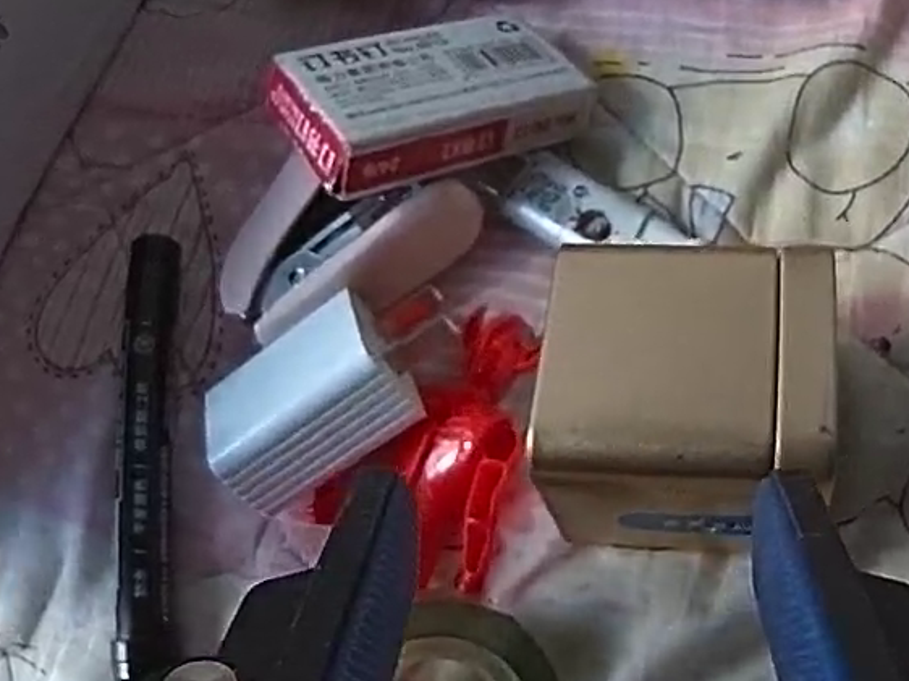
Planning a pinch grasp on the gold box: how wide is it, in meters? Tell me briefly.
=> The width of the gold box is 0.051 m.
